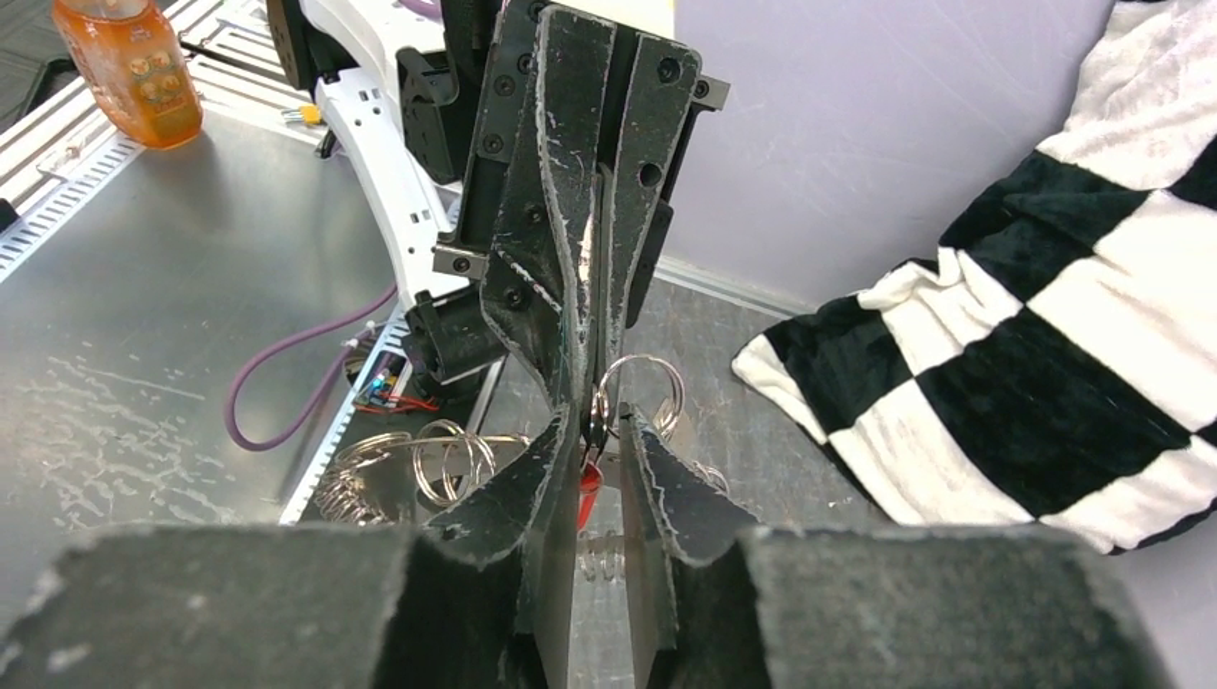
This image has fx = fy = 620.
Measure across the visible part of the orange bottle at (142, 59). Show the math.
Real span: about 10.3 cm
Opposite edges: (90, 86), (176, 42)
Span in the image = sqrt((176 - 90)^2 + (86 - 42)^2) = 97 px
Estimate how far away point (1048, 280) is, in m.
0.527
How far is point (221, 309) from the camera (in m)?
0.614
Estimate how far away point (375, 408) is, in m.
0.592
